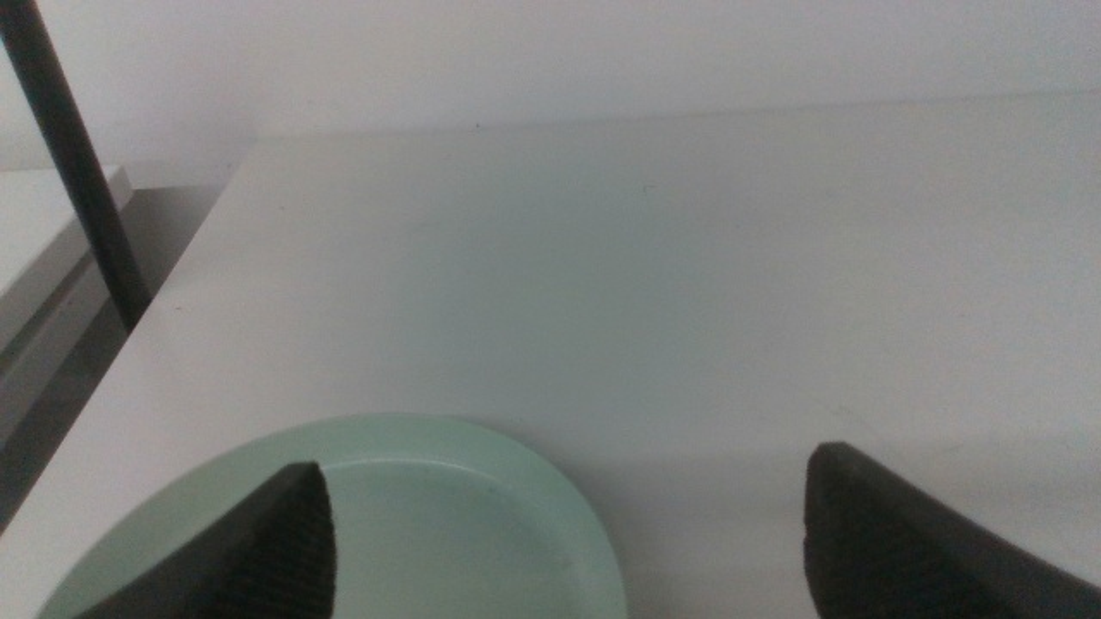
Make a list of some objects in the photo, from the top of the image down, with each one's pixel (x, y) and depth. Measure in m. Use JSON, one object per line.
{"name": "black pole", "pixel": [26, 42], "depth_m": 0.357}
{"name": "white furniture", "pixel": [52, 288], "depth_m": 0.489}
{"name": "white furniture", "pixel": [675, 313], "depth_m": 0.403}
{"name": "light green plate", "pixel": [436, 516], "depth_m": 0.293}

